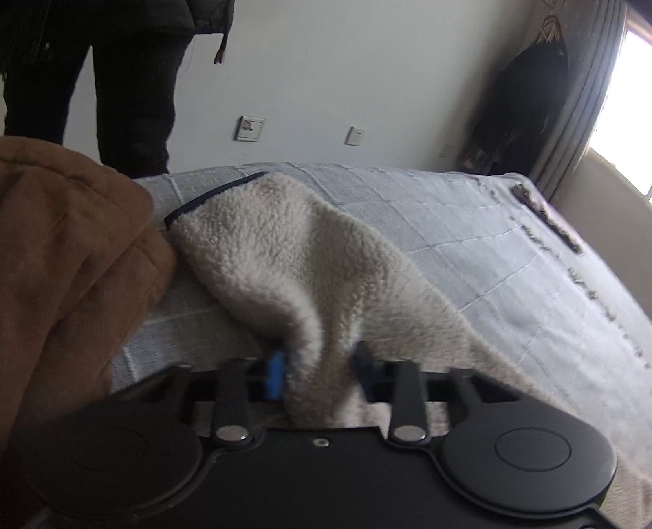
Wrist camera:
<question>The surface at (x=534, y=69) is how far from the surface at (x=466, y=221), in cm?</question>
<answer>The surface at (x=466, y=221) and the surface at (x=534, y=69) sit about 181.9cm from each other.</answer>
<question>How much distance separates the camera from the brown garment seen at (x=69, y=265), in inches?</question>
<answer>The brown garment seen at (x=69, y=265) appears at a camera distance of 3.1in.</answer>
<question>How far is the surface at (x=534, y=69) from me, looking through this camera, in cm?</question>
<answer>In camera coordinates, the surface at (x=534, y=69) has a depth of 118.2cm.</answer>
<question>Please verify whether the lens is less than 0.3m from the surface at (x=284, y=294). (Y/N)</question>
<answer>Y</answer>
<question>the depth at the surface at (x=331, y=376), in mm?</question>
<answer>The camera sees the surface at (x=331, y=376) at a depth of 134mm.</answer>
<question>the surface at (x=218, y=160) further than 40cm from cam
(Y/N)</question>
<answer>Y</answer>
